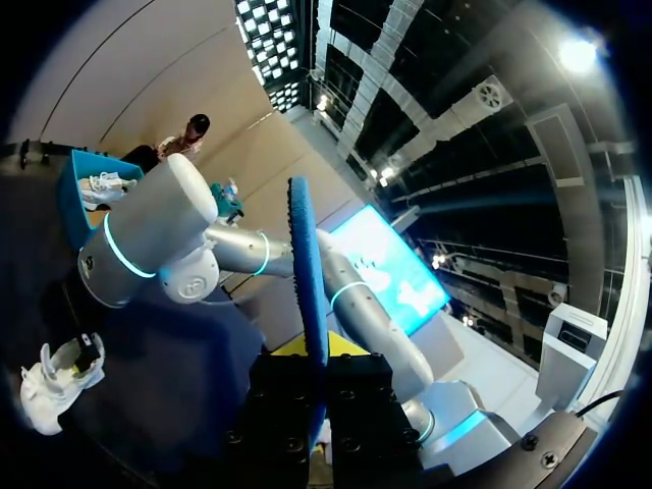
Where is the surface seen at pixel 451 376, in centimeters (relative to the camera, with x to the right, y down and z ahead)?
(145.3, 144.9, 182.6)

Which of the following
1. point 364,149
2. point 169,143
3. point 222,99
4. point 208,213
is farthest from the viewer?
point 364,149

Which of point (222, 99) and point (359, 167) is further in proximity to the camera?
point (359, 167)

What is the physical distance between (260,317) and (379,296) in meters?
1.334

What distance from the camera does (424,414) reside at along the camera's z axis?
1.106 ft

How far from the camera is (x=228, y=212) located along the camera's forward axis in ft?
5.729

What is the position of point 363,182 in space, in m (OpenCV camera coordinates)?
(1.362, -2.327, 7.230)

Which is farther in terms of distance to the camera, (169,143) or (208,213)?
(169,143)

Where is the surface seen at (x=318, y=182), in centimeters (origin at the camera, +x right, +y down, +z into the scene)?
(-6.4, -71.3, 224.2)

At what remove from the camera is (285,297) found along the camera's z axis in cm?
219.5

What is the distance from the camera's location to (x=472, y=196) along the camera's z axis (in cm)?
387.1

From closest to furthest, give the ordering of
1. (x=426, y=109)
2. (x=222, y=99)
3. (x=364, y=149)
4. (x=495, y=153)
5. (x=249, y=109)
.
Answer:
1. (x=222, y=99)
2. (x=249, y=109)
3. (x=495, y=153)
4. (x=426, y=109)
5. (x=364, y=149)

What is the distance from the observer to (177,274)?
243mm

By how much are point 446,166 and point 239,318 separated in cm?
485.5

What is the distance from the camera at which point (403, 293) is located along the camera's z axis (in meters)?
1.513

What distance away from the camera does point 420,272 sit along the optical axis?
4.971 feet

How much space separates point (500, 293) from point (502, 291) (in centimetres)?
17.8

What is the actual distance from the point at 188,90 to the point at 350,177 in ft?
20.645

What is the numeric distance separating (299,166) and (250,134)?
0.835 metres

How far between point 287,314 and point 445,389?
1.930m

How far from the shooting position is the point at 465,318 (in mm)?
6368

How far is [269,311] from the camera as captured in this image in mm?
2196

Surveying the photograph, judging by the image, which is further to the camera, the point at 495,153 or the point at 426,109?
the point at 426,109
